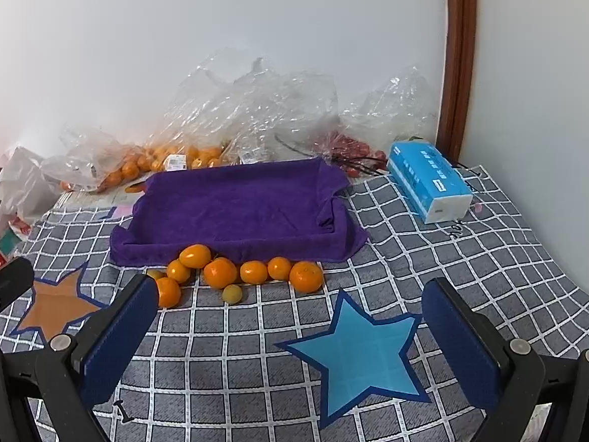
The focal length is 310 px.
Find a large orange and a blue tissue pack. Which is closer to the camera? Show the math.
Large orange: at (305, 274), depth ~ 37.0 cm
Blue tissue pack: at (436, 193), depth ~ 43.0 cm
Depths: 37.0 < 43.0
Answer: large orange
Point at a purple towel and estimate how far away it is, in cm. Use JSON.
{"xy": [260, 211], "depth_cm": 51.1}
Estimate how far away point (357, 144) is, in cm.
62.2
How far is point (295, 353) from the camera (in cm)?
30.2
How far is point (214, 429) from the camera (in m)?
0.23
